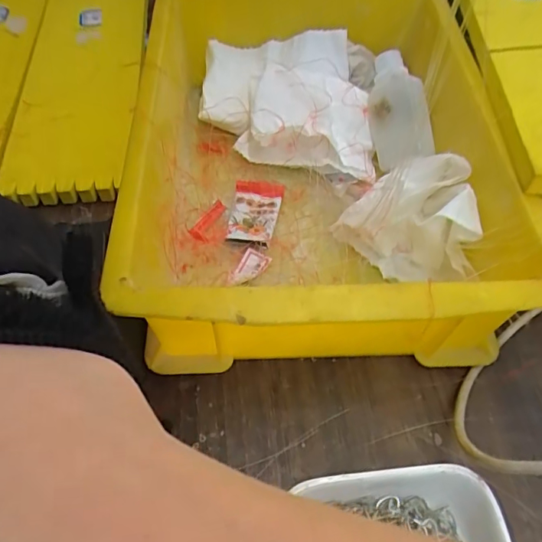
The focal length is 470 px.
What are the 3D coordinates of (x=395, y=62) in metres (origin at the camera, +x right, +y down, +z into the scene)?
(0.075, -0.126, 0.284)

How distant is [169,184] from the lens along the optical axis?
0.769ft

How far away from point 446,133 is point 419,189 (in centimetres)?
5.7

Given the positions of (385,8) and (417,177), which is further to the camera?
(385,8)

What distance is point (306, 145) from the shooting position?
0.29 m

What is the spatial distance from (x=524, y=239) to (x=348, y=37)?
0.647ft

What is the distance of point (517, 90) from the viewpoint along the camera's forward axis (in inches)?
8.84

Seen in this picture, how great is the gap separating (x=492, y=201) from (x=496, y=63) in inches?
3.06

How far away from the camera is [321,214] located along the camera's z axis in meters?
0.28

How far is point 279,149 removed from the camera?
289 mm

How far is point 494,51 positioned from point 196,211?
180mm

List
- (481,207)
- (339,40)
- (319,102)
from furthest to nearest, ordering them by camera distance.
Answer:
(339,40) → (319,102) → (481,207)

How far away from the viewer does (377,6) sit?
292mm

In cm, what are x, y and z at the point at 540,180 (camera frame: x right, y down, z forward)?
(11.2, -3.8, 19.4)

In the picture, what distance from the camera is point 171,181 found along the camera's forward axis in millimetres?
236

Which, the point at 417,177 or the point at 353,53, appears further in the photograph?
the point at 353,53

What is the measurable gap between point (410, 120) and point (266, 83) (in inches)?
3.69

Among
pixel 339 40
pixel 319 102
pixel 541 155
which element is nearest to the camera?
pixel 541 155

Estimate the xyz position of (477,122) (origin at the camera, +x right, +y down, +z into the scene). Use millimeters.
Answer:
(104, -75, 235)

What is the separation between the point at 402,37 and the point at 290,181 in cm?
12.2

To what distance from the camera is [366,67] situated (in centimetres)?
32.4

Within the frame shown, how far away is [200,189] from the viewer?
0.29 metres

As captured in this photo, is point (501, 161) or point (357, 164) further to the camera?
point (357, 164)
